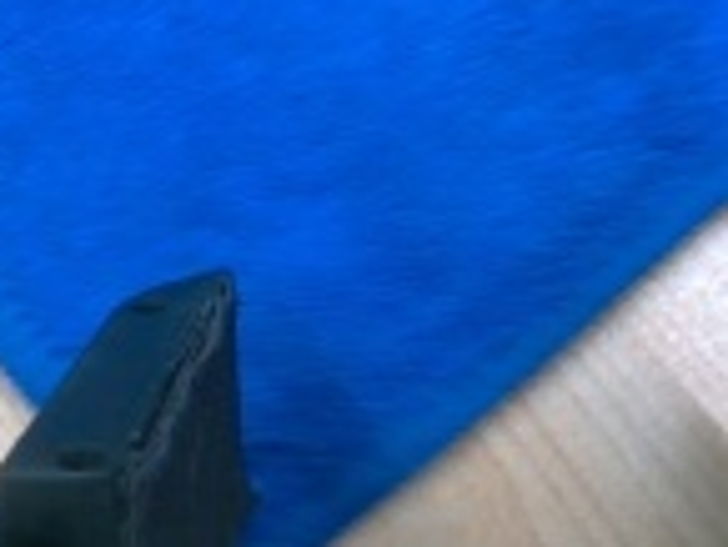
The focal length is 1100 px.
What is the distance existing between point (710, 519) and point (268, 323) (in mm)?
50

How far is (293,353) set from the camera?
10.3 centimetres

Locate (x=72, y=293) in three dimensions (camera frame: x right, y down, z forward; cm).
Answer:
(-2.8, 0.2, 10.6)

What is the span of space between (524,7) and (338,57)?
0.073 ft

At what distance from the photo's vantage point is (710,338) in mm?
119

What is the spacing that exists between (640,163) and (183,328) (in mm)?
65

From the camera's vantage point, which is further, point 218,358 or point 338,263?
point 338,263

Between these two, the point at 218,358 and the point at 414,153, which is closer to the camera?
the point at 218,358

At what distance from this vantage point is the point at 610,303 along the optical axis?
0.397ft

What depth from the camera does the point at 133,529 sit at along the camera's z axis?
0.213 ft

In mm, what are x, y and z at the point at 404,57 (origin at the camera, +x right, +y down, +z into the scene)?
(4, -23, 118)

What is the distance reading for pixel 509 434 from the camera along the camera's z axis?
0.116m

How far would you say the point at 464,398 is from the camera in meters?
0.117

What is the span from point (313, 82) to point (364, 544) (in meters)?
0.049

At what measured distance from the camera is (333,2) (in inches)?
4.82

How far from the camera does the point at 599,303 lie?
12.1 centimetres

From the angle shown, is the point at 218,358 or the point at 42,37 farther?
the point at 42,37

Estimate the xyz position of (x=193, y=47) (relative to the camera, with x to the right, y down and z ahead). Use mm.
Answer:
(-18, -25, 120)

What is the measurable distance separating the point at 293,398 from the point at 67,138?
0.036m

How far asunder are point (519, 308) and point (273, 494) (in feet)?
0.109

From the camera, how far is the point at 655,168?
0.126 metres
